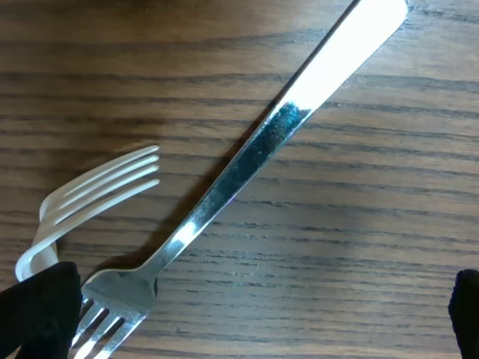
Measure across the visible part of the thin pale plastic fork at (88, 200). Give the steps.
Physical size: about 5.0 cm
Opposite edges: (32, 244), (157, 147)
Size in pixels = sqrt((157 - 32)^2 + (244 - 147)^2) = 158 px
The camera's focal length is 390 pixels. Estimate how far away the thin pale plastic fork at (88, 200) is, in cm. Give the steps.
Distance = focal length * physical size / size in pixels = 390 * 5.0 / 158 = 12.3 cm
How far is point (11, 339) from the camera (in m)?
0.070
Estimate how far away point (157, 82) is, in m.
0.117
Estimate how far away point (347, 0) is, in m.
0.111
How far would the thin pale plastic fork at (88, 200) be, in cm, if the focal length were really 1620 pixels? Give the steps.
Distance = focal length * physical size / size in pixels = 1620 * 5.0 / 158 = 51.3 cm
